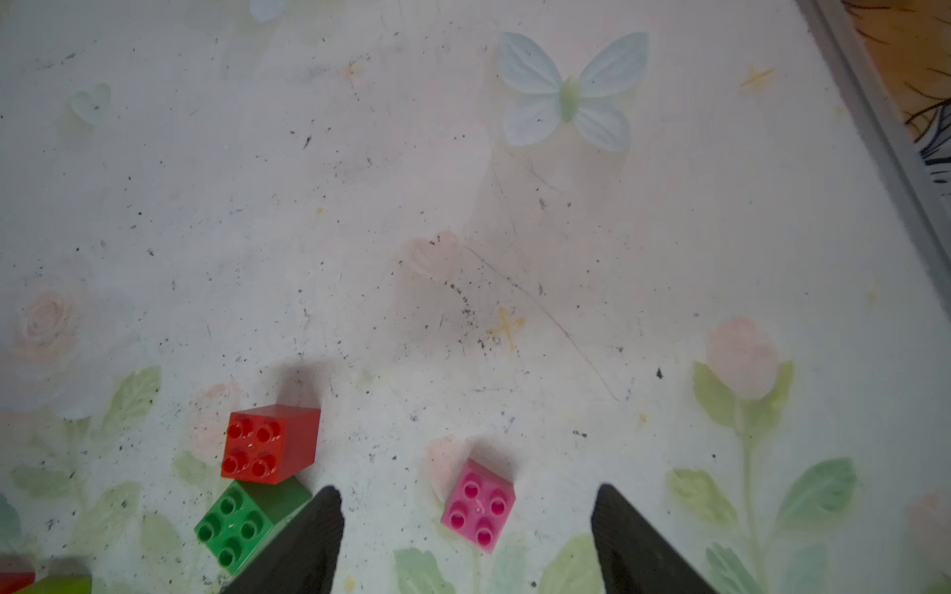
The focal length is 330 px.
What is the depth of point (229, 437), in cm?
18.2
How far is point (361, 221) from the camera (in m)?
0.231
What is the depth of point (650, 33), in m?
0.233
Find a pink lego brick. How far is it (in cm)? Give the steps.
Location: (480, 502)
Edges: (452, 493), (506, 519)
Span in the image = sqrt((506 - 452)**2 + (519 - 493)**2) = 60 px
Real span ~ 3.2 cm
Distance from the camera = focal length * real span / span in the image = 330 * 3.2 / 60 = 17.6 cm
